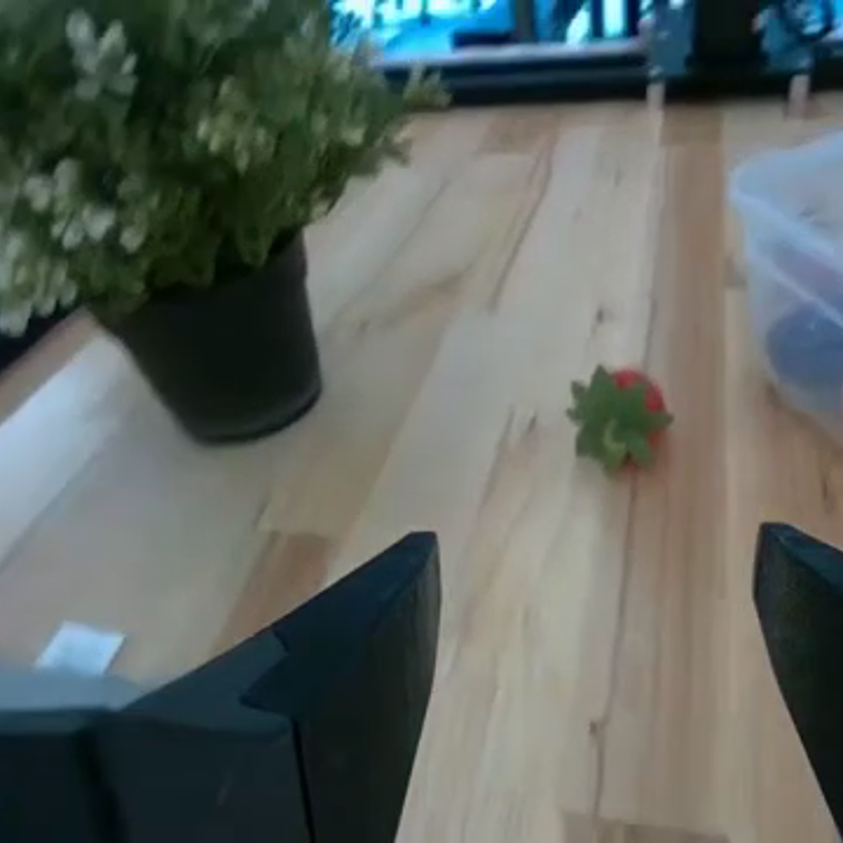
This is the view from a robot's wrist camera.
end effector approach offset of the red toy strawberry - 16.1 cm
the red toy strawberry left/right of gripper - Right
